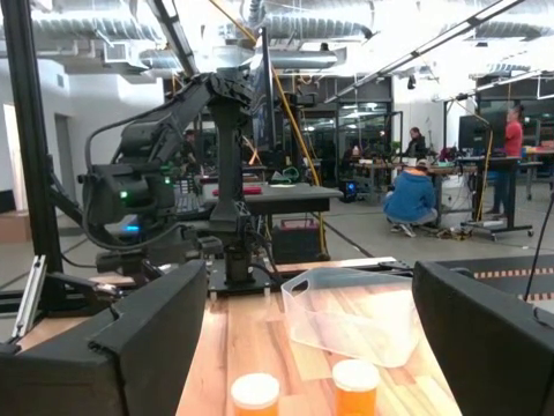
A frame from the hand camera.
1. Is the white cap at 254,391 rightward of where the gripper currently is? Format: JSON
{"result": false}
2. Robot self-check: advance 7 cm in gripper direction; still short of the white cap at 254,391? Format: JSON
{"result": true}
